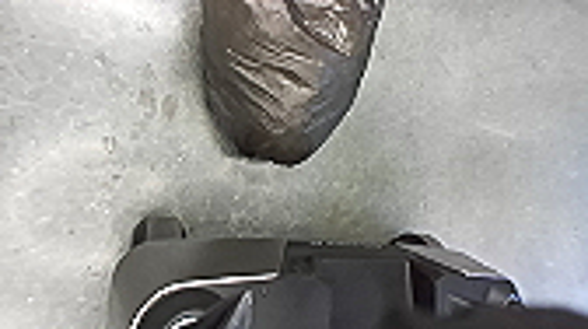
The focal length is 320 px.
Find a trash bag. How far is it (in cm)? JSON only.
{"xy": [285, 82], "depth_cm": 45.2}
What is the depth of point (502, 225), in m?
1.062
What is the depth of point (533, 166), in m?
1.135
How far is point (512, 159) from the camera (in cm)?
107.5
